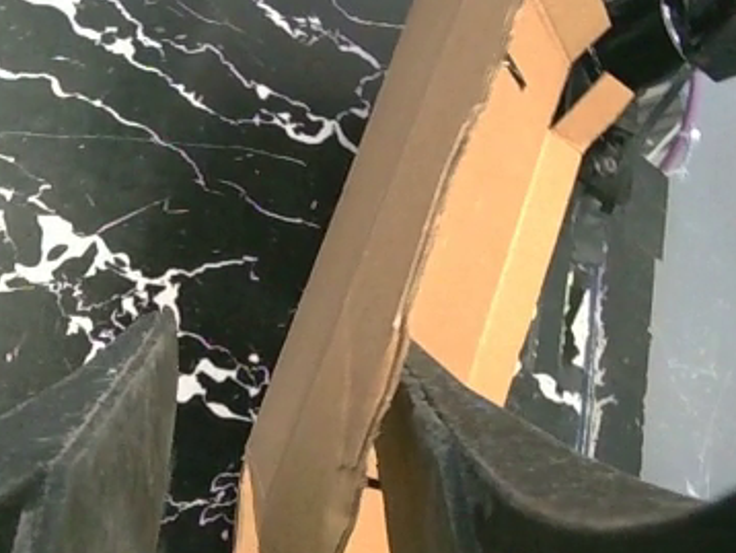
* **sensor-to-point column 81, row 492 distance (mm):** 78
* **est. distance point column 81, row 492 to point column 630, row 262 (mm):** 493
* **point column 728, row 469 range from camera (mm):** 565
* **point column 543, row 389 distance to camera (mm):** 462
